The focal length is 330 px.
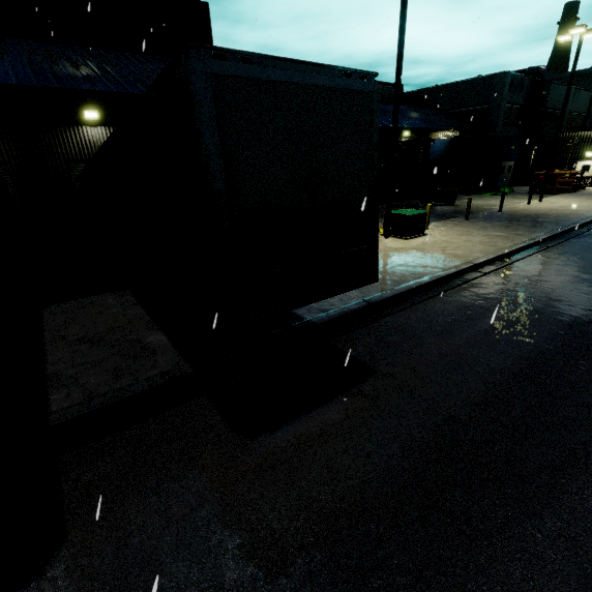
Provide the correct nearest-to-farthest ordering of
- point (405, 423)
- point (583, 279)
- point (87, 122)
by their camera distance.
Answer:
point (405, 423)
point (583, 279)
point (87, 122)

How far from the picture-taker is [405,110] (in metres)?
32.9

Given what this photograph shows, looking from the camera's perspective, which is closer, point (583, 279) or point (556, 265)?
point (583, 279)

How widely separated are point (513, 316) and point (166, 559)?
8391 mm

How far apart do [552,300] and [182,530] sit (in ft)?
32.4

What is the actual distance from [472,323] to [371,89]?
18.4ft

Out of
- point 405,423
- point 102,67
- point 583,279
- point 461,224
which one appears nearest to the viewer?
point 405,423

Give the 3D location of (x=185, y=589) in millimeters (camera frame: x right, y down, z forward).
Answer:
(-1021, 2742, 2977)

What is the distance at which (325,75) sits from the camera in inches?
159

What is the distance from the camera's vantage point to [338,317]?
770cm

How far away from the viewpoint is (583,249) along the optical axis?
516 inches

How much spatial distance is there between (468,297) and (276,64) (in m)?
7.78

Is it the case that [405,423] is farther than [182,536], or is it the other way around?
[405,423]

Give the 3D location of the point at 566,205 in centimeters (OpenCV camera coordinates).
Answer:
(1798, -594, 2217)

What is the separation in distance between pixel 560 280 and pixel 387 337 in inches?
267

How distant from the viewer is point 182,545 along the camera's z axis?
3.34m

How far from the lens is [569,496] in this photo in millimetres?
3685

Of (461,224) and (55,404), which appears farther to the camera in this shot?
(461,224)

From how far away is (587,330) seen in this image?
7.19m

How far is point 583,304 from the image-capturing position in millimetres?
8418

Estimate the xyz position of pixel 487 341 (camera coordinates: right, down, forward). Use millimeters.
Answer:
(4063, 964, 6936)

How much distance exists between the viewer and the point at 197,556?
10.6 ft

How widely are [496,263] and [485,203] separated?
55.4 ft
